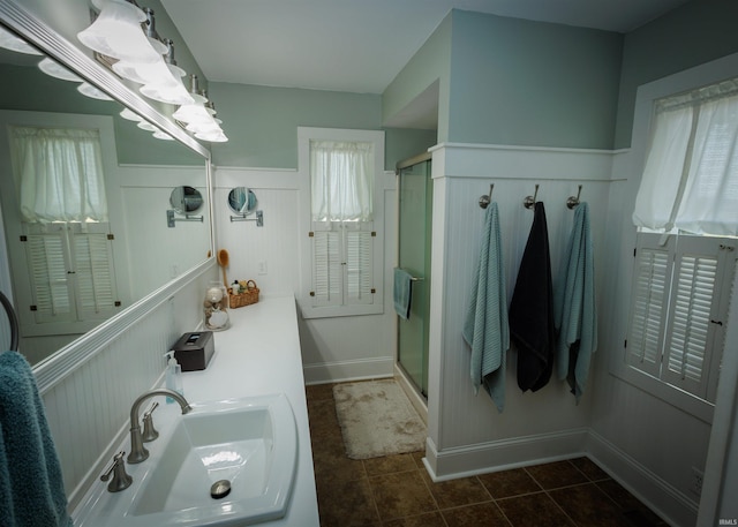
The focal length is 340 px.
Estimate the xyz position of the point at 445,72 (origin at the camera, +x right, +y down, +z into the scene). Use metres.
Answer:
(0.39, -0.96, 1.74)

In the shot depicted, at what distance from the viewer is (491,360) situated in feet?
5.82

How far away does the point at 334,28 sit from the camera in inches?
73.1

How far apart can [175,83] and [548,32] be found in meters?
1.80

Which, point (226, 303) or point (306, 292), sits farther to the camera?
point (306, 292)

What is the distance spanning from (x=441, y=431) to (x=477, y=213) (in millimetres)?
1244

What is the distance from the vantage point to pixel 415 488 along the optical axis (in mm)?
1947

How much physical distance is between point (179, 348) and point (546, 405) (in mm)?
2074

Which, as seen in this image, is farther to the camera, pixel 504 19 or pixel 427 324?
pixel 427 324

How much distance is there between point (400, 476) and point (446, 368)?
2.36 feet

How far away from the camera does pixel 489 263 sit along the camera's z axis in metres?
1.75

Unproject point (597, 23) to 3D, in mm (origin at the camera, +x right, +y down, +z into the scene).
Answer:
(1187, -1244, 1786)

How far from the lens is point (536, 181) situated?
1867 millimetres

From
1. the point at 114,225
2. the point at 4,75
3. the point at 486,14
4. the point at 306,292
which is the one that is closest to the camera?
the point at 4,75

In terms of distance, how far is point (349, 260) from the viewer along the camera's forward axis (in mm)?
2980

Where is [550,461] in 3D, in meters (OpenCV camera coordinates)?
(1.13, 1.24, 2.15)

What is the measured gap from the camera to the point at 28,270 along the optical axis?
735 millimetres

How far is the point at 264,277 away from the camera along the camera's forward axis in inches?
113

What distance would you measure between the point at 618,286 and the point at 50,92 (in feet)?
8.15

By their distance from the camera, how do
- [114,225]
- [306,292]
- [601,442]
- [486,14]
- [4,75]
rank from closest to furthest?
[4,75], [114,225], [486,14], [601,442], [306,292]

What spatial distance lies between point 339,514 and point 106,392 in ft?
4.31

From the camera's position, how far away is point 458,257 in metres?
1.84

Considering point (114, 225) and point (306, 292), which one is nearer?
point (114, 225)
